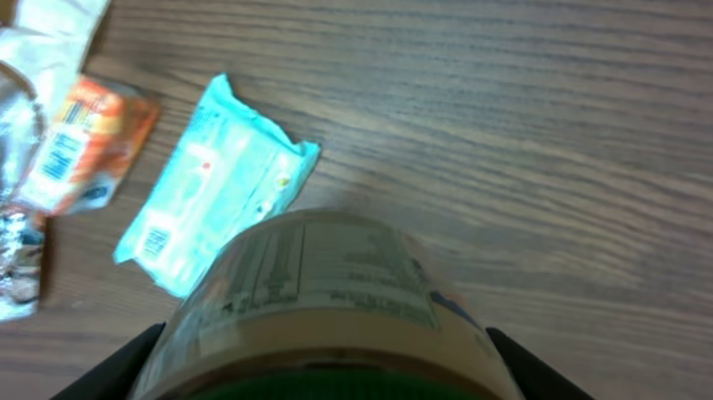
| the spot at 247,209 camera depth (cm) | 24.0 |
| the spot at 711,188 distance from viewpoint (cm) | 25.6 |
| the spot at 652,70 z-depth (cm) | 25.2 |
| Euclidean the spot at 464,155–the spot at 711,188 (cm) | 14.1 |
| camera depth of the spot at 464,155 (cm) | 25.9 |
